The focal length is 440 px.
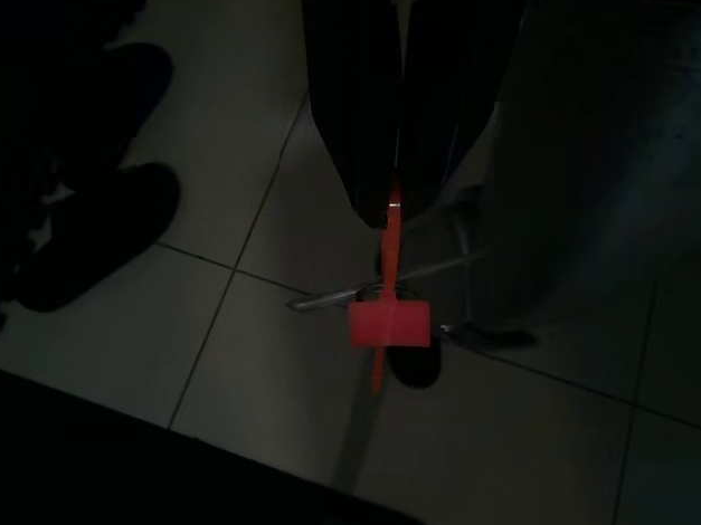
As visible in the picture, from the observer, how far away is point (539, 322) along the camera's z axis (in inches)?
8.80

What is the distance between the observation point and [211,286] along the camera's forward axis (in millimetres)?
675

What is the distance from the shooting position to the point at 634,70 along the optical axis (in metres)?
0.121

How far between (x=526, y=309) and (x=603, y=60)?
0.389 ft

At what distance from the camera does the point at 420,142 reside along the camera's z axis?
79mm

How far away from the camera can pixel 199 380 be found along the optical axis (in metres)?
0.641

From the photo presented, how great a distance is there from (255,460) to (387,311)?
1.913ft

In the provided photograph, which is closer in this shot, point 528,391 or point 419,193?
point 419,193

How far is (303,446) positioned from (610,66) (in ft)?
1.963

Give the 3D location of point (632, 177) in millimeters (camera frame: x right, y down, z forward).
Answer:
(88, -27, 138)

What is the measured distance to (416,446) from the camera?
611mm

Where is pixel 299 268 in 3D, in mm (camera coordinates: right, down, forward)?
(-78, 10, 677)

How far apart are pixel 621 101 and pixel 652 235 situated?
53 mm

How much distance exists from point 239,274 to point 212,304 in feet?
0.197

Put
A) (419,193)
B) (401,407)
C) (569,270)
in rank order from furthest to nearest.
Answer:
(401,407)
(569,270)
(419,193)

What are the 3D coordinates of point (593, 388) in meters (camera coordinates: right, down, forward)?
(0.348, 0.180, 0.627)

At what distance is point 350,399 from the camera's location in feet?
2.061

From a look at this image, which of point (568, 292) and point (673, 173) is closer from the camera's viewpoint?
point (673, 173)

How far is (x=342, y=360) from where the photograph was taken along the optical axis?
64.1 centimetres

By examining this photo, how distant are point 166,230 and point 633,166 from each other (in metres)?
0.680

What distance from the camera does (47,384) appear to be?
0.645 meters

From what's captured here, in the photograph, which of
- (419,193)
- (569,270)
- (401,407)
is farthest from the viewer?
(401,407)

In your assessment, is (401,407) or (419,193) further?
(401,407)
